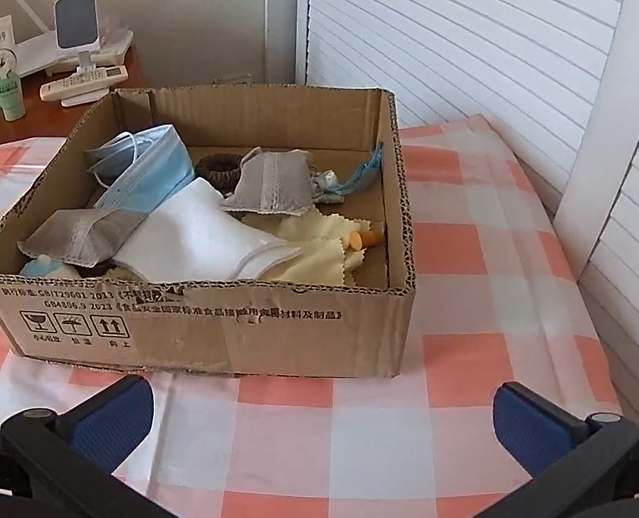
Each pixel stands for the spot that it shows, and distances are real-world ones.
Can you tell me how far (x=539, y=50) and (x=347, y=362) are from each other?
1.173ft

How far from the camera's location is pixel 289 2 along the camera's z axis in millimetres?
969

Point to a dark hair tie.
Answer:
(214, 167)

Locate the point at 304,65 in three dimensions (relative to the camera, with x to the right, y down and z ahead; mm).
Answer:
(-31, -393, 1026)

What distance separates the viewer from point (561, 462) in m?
0.077

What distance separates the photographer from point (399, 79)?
2.327ft

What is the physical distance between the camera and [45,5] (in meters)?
0.802

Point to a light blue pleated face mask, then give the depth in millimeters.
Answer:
[144, 172], 378 millimeters

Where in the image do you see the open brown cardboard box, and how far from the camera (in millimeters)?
(201, 321), 271 millimeters

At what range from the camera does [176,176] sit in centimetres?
39.6

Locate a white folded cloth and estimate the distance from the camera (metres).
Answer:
(206, 234), 0.342 metres

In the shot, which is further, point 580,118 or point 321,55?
point 321,55

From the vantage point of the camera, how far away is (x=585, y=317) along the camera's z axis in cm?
34.7

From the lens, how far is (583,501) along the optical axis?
0.226 ft

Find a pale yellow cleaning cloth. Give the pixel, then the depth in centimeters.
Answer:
(321, 249), 35.0 centimeters

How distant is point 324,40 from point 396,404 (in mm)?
780

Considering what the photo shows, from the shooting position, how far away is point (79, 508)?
65 millimetres

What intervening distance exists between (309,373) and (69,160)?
9.66 inches

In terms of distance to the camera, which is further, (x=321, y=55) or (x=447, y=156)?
(x=321, y=55)

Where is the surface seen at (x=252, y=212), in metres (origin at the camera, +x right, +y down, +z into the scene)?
(-0.048, -0.033, 0.379)

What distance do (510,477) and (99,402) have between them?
0.751ft
